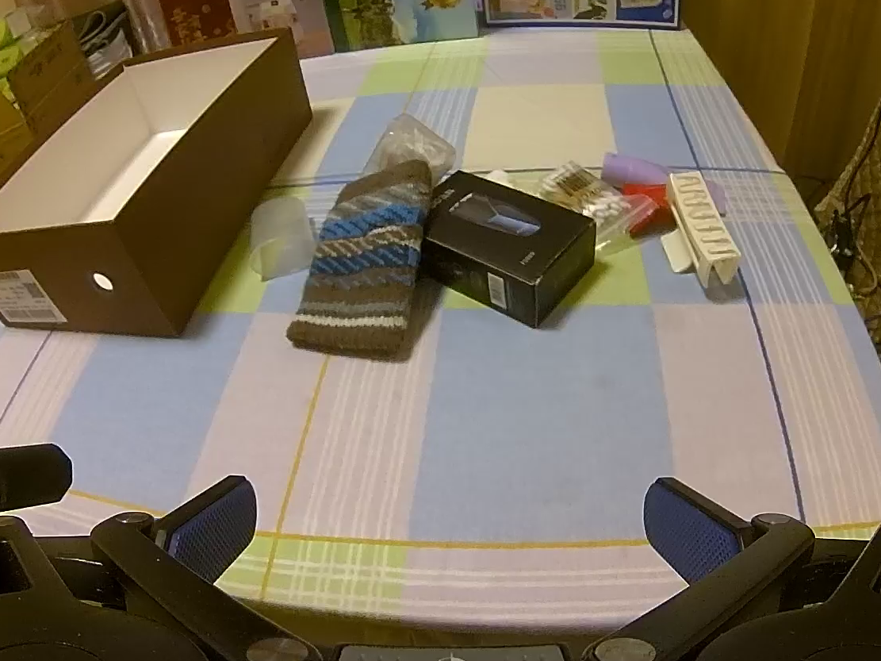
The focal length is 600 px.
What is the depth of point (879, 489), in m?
0.285
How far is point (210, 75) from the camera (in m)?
0.603
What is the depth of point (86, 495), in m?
0.347
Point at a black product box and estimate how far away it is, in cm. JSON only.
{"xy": [511, 251], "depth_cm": 38.7}
